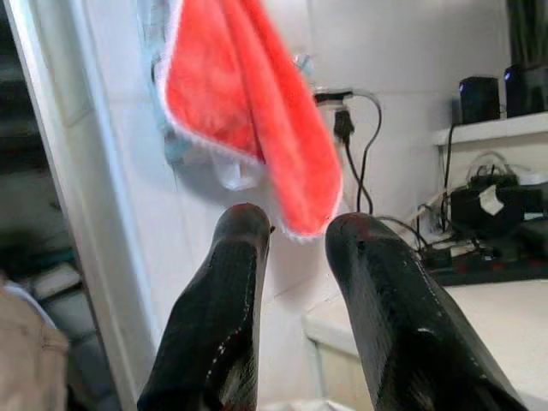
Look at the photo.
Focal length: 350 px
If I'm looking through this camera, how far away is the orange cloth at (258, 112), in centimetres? 33.2 cm
